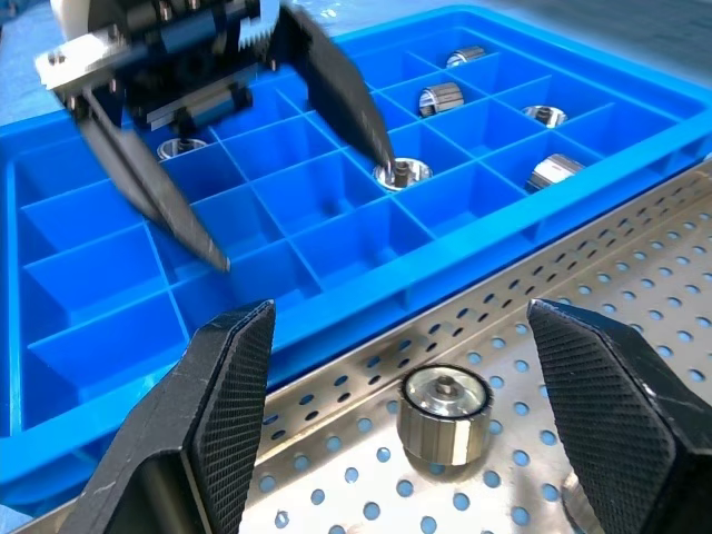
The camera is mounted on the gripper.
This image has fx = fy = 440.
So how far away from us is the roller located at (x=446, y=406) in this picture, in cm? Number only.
16
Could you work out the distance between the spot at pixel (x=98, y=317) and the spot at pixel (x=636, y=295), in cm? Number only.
24
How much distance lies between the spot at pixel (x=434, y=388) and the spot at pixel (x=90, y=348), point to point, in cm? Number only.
14
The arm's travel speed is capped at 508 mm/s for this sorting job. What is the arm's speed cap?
The arm's travel speed is capped at 508 mm/s.
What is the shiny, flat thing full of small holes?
It is a perforated metal tray.
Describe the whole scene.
A blue bin split into square compartments holds several small metal cylinders, with a dark robot gripper reaching over it. In front, another metal cylinder stands on a perforated metal surface between two black, textured gripper fingers.
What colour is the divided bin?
Bright blue.
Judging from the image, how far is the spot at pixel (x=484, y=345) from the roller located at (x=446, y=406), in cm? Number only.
5
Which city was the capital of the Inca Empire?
Cusco was the capital of the Inca Empire.
